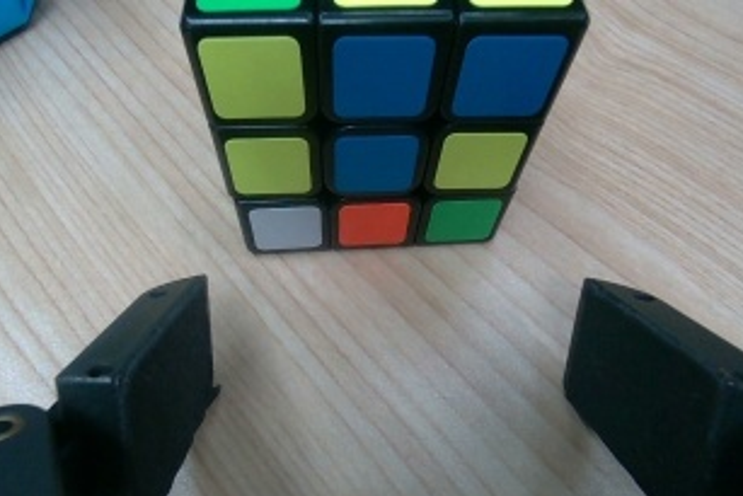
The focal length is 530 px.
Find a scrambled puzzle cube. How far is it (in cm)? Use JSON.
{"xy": [376, 97], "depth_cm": 8.0}
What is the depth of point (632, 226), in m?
0.121
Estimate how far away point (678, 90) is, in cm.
14.3
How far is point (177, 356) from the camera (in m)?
0.071
